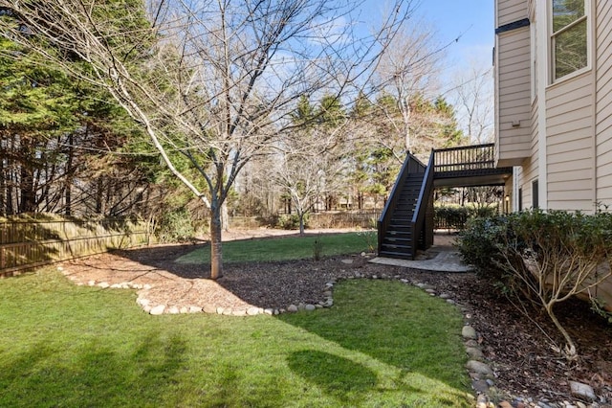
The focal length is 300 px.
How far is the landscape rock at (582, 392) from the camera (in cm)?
241.2
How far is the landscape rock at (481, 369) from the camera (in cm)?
267.8
